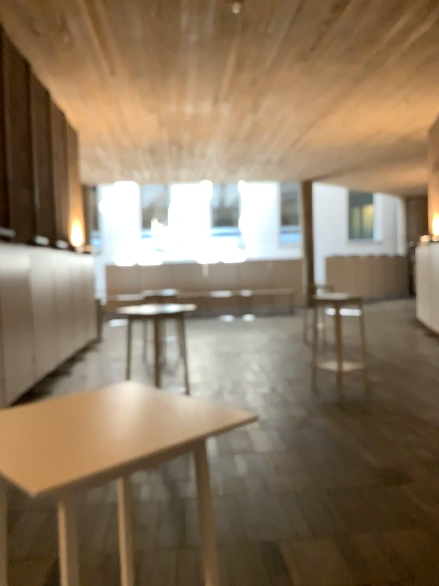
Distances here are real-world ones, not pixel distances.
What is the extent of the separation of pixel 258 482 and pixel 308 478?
37 centimetres

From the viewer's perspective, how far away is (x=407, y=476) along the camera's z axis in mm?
3574

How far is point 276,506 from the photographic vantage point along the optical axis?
3.19 metres

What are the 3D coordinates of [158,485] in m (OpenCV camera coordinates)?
(-0.43, 1.41, 3.50)

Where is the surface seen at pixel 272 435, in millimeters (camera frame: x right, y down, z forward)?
(480, 1330, 4438)

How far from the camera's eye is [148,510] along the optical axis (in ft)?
10.3

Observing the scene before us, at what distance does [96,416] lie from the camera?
1.28 metres

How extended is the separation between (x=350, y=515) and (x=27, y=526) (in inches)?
78.1

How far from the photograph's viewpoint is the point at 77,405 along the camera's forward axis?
54.3 inches

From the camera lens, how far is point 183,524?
3.00 m

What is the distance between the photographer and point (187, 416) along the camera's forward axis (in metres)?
1.27

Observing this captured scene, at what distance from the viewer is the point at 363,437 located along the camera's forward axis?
4.36 m

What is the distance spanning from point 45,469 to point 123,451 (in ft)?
0.53

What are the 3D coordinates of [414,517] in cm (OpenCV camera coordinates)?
(119, 140, 300)

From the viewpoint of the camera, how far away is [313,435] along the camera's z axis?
4430 millimetres
